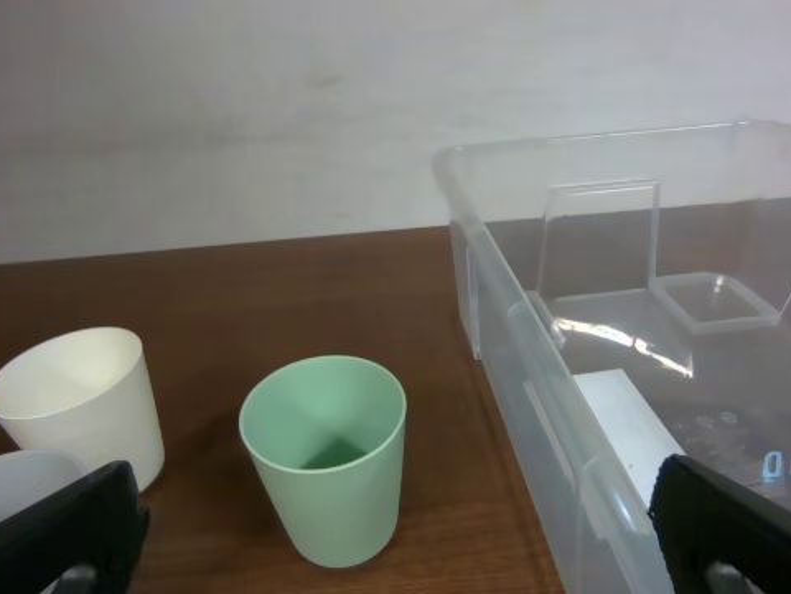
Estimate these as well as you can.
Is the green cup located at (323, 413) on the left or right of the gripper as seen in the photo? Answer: Left.
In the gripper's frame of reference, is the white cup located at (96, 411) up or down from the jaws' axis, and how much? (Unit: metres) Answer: 0.096 m down.
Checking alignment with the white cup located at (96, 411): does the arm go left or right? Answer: Left.
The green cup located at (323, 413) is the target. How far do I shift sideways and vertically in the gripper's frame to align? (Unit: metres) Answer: 0.043 m to the left, then 0.111 m down.
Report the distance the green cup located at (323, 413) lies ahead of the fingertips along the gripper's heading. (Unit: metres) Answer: 0.163 m.
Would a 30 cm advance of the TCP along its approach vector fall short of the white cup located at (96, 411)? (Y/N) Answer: N.
